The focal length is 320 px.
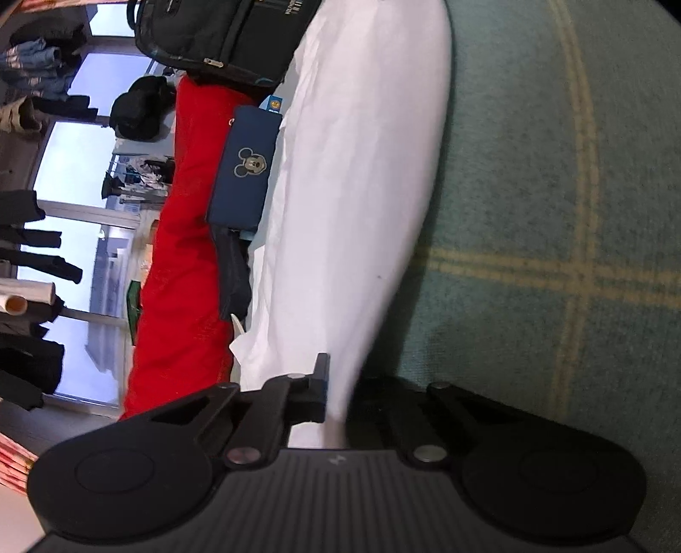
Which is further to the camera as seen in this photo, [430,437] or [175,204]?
[175,204]

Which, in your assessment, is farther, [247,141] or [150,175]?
[150,175]

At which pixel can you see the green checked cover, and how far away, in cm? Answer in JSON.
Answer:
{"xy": [554, 213], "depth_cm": 6.4}

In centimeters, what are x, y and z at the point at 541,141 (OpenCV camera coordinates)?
(5.5, -4.0, 6.6)

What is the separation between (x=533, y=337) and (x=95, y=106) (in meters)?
3.029

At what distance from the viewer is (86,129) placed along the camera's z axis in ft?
5.743

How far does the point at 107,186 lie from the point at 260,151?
1493 mm

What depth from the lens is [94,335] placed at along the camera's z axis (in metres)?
1.902

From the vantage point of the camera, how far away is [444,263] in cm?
9.9

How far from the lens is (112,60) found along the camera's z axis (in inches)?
67.16

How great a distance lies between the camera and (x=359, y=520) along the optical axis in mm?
42

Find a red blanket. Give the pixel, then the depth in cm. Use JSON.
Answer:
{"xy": [178, 255], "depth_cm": 53.5}

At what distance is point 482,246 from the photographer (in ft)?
0.280

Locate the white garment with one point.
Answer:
[353, 178]

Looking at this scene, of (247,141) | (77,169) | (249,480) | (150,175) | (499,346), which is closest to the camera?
(249,480)

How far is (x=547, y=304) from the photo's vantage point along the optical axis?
6.4 centimetres

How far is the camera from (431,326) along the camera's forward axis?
0.332 ft

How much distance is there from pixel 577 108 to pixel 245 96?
72.5 centimetres

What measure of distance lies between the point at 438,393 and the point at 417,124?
0.098m

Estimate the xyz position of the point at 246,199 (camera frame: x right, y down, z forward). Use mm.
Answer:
(-132, -128, 438)
